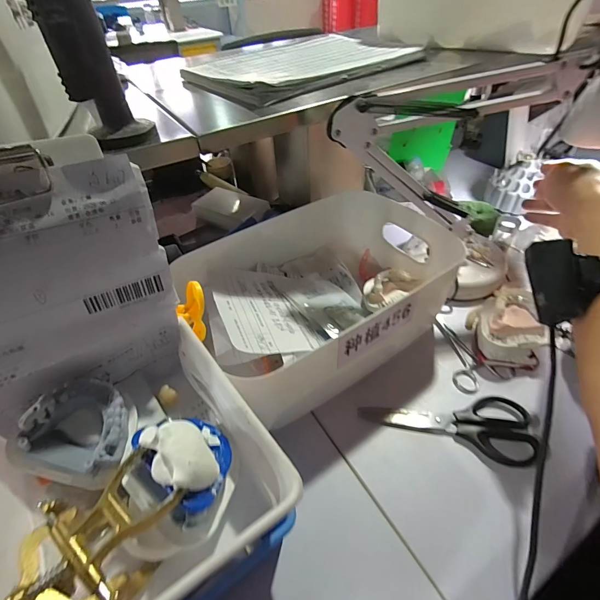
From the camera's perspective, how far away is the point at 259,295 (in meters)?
0.405

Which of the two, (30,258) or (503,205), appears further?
(503,205)

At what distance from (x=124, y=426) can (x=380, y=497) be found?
0.224 meters

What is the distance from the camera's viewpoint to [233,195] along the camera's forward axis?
0.575 meters

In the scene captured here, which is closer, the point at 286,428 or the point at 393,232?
the point at 286,428

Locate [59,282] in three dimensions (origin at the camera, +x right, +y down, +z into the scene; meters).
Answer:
(-0.147, -0.011, 0.210)

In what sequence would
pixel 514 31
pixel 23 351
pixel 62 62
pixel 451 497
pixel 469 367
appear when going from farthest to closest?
1. pixel 514 31
2. pixel 469 367
3. pixel 451 497
4. pixel 62 62
5. pixel 23 351

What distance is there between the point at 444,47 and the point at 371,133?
282mm

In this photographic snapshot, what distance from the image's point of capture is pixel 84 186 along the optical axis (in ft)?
0.663

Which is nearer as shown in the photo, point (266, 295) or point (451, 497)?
point (451, 497)

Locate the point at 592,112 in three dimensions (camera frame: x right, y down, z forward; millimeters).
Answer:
(336, -216, 394)

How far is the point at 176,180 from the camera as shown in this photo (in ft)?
2.245

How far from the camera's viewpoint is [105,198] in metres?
0.209

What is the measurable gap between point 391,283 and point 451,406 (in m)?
0.163

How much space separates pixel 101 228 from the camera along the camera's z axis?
0.211 metres

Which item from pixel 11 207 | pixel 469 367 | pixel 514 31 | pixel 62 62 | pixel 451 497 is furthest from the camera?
pixel 514 31

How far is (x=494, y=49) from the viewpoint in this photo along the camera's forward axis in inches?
19.16

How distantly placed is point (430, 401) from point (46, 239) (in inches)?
14.27

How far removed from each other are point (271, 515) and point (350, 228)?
1.292 feet

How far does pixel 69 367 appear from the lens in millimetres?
250

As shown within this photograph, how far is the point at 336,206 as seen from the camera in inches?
18.97

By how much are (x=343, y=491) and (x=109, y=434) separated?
0.668ft

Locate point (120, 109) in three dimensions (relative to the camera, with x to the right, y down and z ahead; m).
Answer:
(-0.160, -0.169, 0.305)
